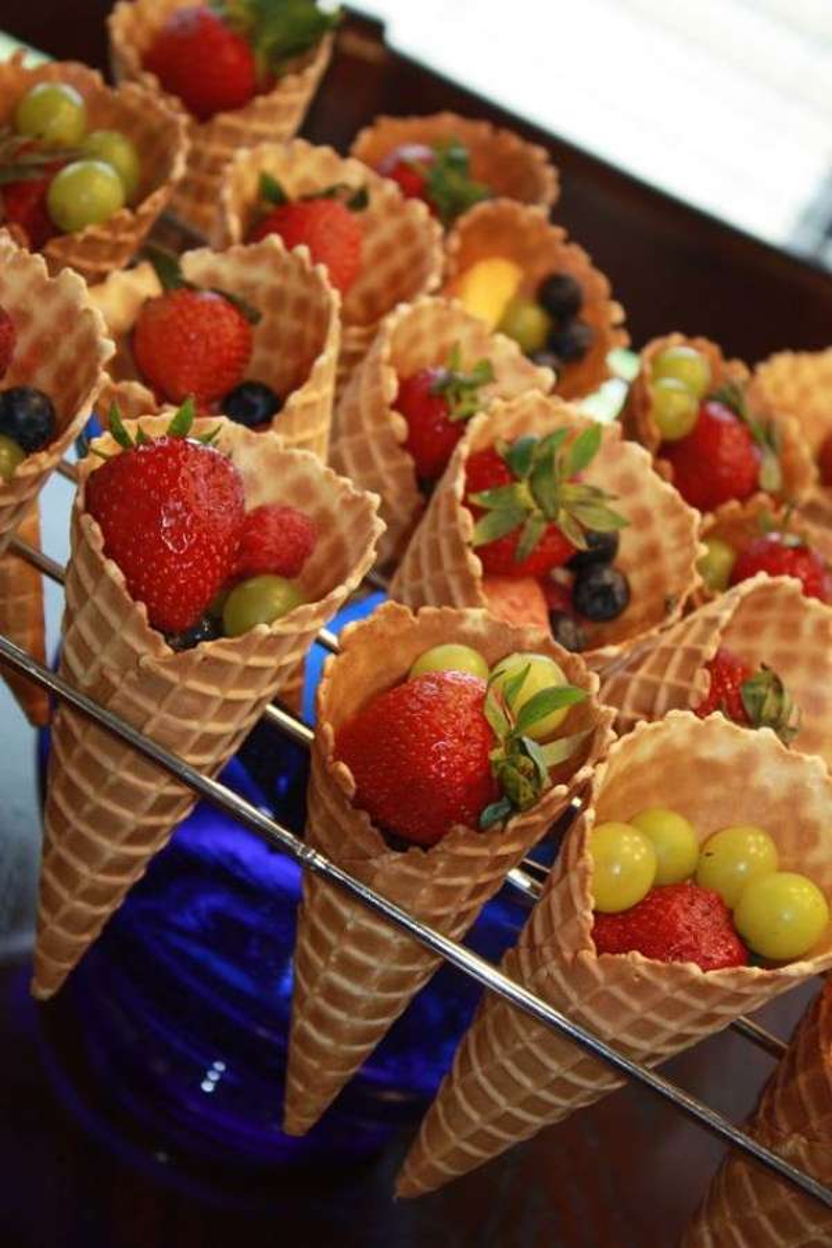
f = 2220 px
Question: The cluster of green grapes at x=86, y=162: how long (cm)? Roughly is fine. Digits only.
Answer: 4

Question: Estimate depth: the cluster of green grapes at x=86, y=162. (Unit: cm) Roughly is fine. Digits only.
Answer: 60

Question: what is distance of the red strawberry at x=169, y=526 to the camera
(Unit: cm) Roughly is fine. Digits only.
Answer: 46

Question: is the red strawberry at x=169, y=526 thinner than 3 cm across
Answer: nope

